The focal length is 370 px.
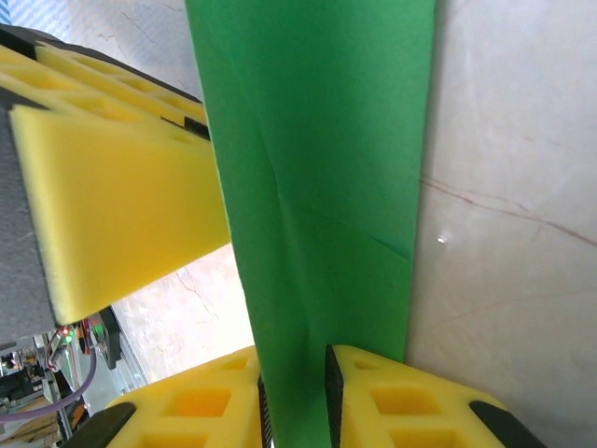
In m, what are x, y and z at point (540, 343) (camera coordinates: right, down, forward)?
(0.040, 0.019, 0.058)

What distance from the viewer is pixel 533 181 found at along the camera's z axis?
0.054 meters

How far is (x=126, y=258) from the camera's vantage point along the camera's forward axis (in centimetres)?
6.2

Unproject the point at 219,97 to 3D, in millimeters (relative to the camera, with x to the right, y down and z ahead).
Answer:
(-15, -25, 72)

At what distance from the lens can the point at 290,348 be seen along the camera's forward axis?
0.084 metres

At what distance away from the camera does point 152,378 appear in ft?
0.887

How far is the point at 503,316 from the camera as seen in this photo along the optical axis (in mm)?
62

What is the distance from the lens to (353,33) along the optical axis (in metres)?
0.067

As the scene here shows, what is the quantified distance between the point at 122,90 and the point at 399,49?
0.061 meters

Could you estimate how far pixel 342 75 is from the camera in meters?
0.071

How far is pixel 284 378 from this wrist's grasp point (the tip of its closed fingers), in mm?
12

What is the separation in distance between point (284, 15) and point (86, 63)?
5.5 centimetres

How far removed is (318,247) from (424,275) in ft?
0.081

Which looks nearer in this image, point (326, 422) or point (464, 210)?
point (464, 210)

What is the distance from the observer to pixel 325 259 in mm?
85

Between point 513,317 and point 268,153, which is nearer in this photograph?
point 513,317

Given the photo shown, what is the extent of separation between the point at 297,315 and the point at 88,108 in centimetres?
6.1

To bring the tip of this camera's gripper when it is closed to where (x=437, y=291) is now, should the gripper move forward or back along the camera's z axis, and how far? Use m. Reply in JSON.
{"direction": "back", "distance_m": 0.022}

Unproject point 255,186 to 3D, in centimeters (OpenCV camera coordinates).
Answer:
(-0.8, -0.8, 7.7)

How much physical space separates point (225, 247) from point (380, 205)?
2.99 inches

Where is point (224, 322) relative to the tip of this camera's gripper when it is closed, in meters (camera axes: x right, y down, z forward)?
(-0.030, 0.005, 0.057)

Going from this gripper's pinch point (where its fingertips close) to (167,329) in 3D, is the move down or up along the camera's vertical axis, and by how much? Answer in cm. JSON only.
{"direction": "down", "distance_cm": 2.6}

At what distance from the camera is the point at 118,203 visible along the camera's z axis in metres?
0.059

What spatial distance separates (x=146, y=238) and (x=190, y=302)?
0.118 metres

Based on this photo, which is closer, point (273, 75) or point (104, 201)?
point (104, 201)
